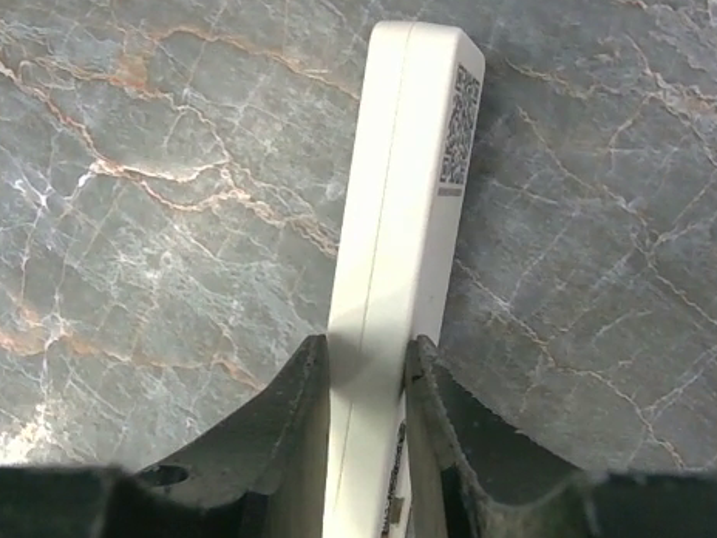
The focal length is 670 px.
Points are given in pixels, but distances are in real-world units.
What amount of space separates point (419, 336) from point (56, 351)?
119 millimetres

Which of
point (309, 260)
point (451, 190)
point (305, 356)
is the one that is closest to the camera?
point (305, 356)

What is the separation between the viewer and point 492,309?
0.582ft

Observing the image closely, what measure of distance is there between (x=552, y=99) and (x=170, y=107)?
0.336ft

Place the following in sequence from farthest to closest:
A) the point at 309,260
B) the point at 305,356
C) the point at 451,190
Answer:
1. the point at 309,260
2. the point at 451,190
3. the point at 305,356

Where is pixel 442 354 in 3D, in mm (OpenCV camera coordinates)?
(23, 23, 181)

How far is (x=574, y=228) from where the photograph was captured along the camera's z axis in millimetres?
171

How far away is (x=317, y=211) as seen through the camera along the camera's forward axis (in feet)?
0.598

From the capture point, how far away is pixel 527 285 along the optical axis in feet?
0.574

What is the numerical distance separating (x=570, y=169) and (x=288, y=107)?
0.076 meters

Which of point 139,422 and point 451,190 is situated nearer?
point 451,190

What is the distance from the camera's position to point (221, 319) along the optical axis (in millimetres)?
192

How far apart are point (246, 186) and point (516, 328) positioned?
0.272 feet

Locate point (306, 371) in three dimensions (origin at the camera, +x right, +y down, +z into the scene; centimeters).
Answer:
(-0.9, 1.8, 11.8)

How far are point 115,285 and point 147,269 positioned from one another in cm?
1.2

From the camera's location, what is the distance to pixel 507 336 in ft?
0.583

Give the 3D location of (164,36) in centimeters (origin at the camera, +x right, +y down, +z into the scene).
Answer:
(-5.3, -6.4, 18.4)

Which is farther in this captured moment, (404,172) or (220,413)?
(220,413)

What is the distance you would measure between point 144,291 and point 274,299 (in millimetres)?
39

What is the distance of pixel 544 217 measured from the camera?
0.563ft

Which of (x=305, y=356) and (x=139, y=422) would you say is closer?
(x=305, y=356)

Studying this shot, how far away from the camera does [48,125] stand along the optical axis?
19.3 cm

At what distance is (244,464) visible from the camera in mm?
78
